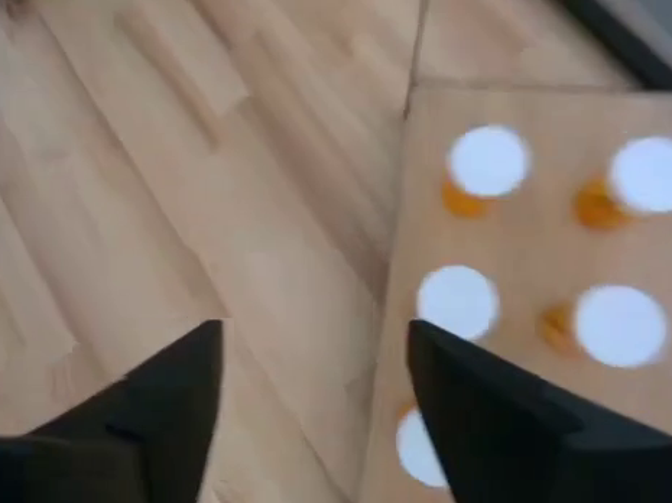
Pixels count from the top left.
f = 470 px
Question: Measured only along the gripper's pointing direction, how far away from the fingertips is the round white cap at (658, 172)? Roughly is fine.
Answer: Approximately 16 centimeters.

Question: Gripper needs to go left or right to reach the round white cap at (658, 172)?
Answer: Hmm, right.

